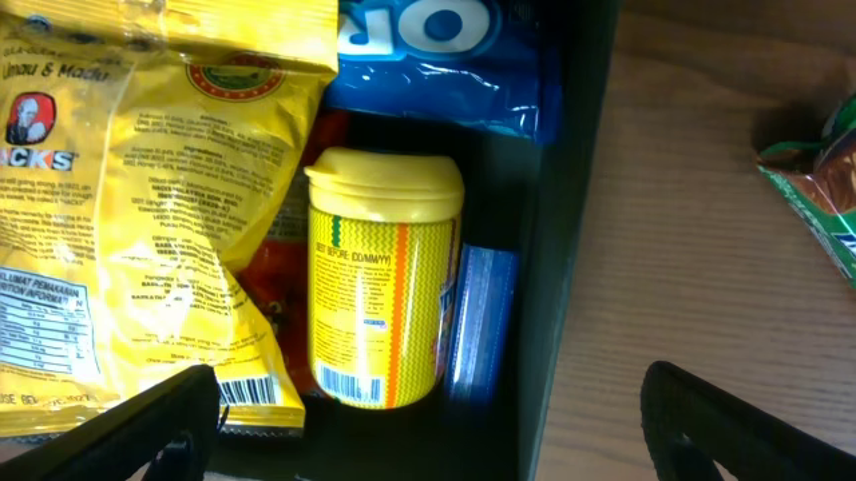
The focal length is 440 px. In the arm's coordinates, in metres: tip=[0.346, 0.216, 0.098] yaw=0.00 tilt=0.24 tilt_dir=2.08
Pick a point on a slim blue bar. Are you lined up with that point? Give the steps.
Slim blue bar: at (482, 321)
Where the gripper would land: (444, 301)
Error right in the picture ≈ 0.013 m
Error up in the picture ≈ -0.010 m
Picture right, in the arm's axes = (cos(yaw), sin(yaw)) = (cos(0.00), sin(0.00)) = (1.000, 0.000)
Picture up, in the arm's axes = (-sin(yaw), cos(yaw)) = (0.000, 1.000)
Move = error right × picture right + error up × picture up = 0.013 × (1.000, 0.000) + (-0.010) × (0.000, 1.000) = (0.013, -0.010) m
Target = tip + move = (0.346, 0.216) + (0.013, -0.010) = (0.359, 0.206) m
Distance to move = √(0.013² + (-0.010)²) = 0.016 m
Lined up (within 0.02 m)? 0.016 < 0.02, so yes
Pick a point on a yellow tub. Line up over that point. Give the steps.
Yellow tub: at (381, 274)
Where the gripper would land: (444, 301)
Error right in the picture ≈ -0.020 m
Error up in the picture ≈ 0.012 m
Picture right, in the arm's axes = (cos(yaw), sin(yaw)) = (cos(0.00), sin(0.00)) = (1.000, 0.000)
Picture up, in the arm's axes = (-sin(yaw), cos(yaw)) = (0.000, 1.000)
Move = error right × picture right + error up × picture up = -0.020 × (1.000, 0.000) + 0.012 × (0.000, 1.000) = (-0.020, 0.012) m
Target = tip + move = (0.346, 0.216) + (-0.020, 0.012) = (0.326, 0.228) m
Distance to move = √((-0.020)² + 0.012²) = 0.023 m
Already lined up (within 0.02 m)? 0.023 ≥ 0.02, so no
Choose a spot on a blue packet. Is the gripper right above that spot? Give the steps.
Blue packet: at (442, 54)
Where the gripper would land: (444, 301)
Error right in the picture ≈ -0.003 m
Error up in the picture ≈ 0.082 m
Picture right, in the arm's axes = (cos(yaw), sin(yaw)) = (cos(0.00), sin(0.00)) = (1.000, 0.000)
Picture up, in the arm's axes = (-sin(yaw), cos(yaw)) = (0.000, 1.000)
Move = error right × picture right + error up × picture up = -0.003 × (1.000, 0.000) + 0.082 × (0.000, 1.000) = (-0.003, 0.082) m
Target = tip + move = (0.346, 0.216) + (-0.003, 0.082) = (0.343, 0.298) m
Distance to move = √((-0.003)² + 0.082²) = 0.082 m
Lined up (within 0.02 m)? 0.082 ≥ 0.02, so no
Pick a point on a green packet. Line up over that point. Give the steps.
Green packet: at (816, 174)
Where the gripper would land: (444, 301)
Error right in the picture ≈ 0.131 m
Error up in the picture ≈ 0.043 m
Picture right, in the arm's axes = (cos(yaw), sin(yaw)) = (cos(0.00), sin(0.00)) = (1.000, 0.000)
Picture up, in the arm's axes = (-sin(yaw), cos(yaw)) = (0.000, 1.000)
Move = error right × picture right + error up × picture up = 0.131 × (1.000, 0.000) + 0.043 × (0.000, 1.000) = (0.131, 0.043) m
Target = tip + move = (0.346, 0.216) + (0.131, 0.043) = (0.477, 0.259) m
Distance to move = √(0.131² + 0.043²) = 0.138 m
Already lined up (within 0.02 m)? 0.138 ≥ 0.02, so no
